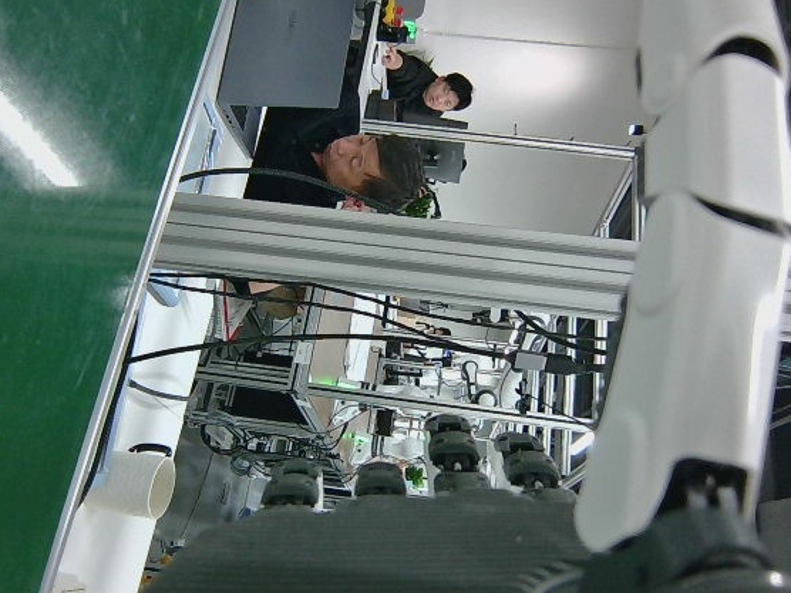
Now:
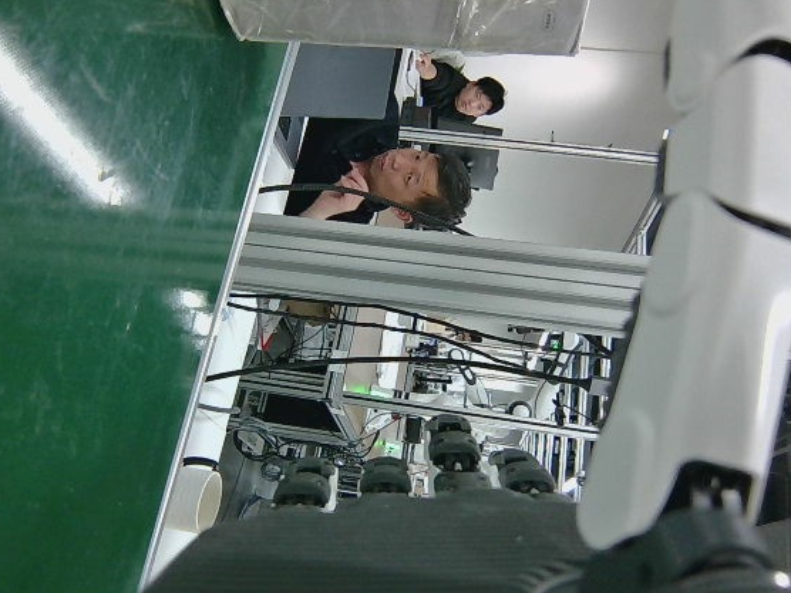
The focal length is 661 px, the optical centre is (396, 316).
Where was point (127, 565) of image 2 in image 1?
[40, 521]
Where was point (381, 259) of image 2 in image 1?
[314, 238]
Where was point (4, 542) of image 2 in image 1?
out of view
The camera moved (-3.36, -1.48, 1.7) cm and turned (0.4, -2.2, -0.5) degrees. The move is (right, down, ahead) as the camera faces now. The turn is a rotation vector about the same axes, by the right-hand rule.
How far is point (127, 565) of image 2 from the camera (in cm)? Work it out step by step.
Same point in image 1: (40, 521)
Lens distortion: small
With the camera's turn undone = (40, 521) rotated by (-0.4, 2.2, 0.5) degrees = (70, 519)
Parallax in x = 70 - 127 = -57 px
Pixels from centre = 70 - 396 = -326 px
Depth = (focal length × move right - pixels from centre × move ahead) / parallax = (661 × (-3.36) - (-326) × 1.7) / (-57) = (-2220.96 - (-554.2)) / (-57) = -1666.76 / (-57) = 29.2 cm
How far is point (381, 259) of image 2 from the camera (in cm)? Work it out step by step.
Same point in image 1: (314, 238)
Lens distortion: small
With the camera's turn undone = (314, 238) rotated by (-0.4, 2.2, 0.5) degrees = (340, 242)
Parallax in x = 340 - 381 = -41 px
Pixels from centre = 340 - 396 = -56 px
Depth = (focal length × move right - pixels from centre × move ahead) / parallax = (661 × (-3.36) - (-56) × 1.7) / (-41) = (-2220.96 - (-95.2)) / (-41) = -2125.76 / (-41) = 51.8 cm
